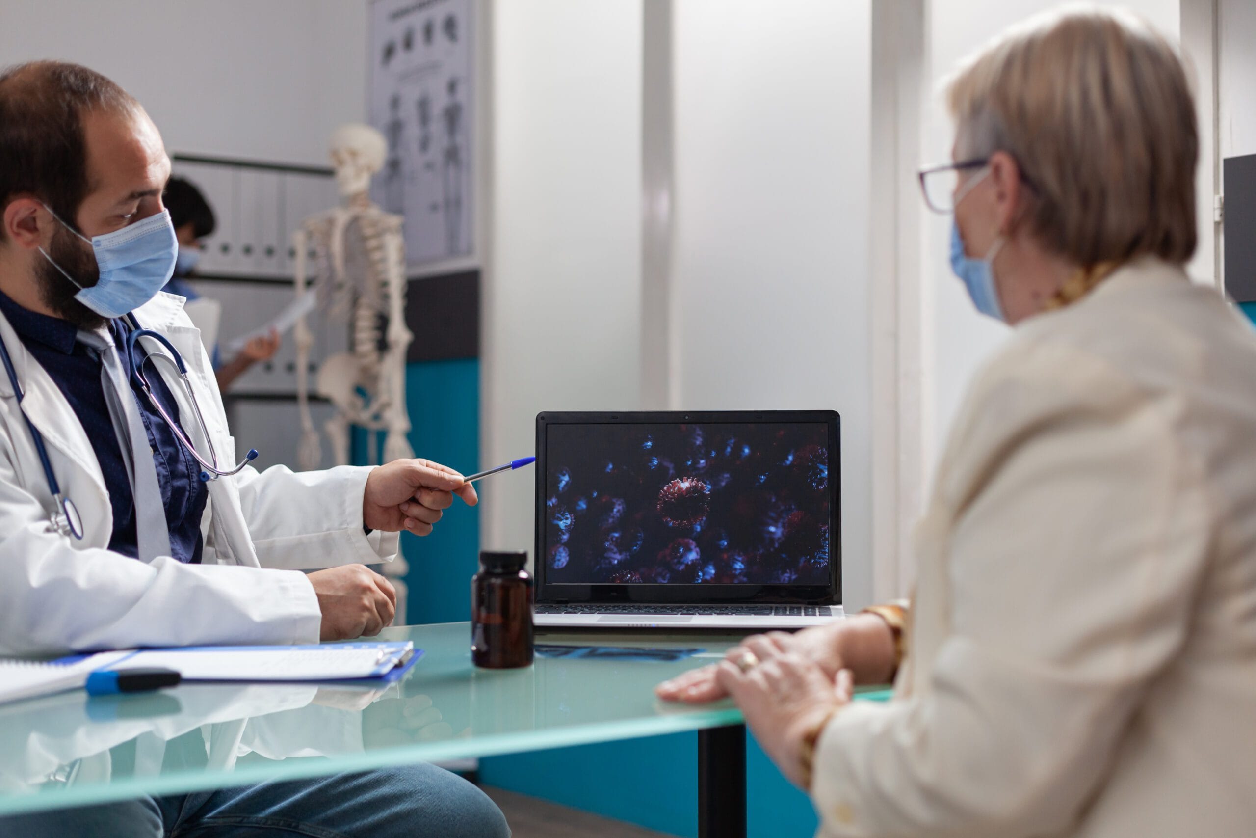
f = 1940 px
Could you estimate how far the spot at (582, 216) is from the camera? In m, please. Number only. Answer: 4.46
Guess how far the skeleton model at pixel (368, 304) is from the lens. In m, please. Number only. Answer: 4.77
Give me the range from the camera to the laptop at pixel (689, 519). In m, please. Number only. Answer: 2.53
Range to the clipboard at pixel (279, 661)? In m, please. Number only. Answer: 2.18
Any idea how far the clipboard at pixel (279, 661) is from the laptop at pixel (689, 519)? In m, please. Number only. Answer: 0.61
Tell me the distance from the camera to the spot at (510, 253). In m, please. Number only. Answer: 4.66
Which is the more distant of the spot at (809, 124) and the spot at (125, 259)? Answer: spot at (809, 124)
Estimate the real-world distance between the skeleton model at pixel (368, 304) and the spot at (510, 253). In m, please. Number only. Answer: 0.39
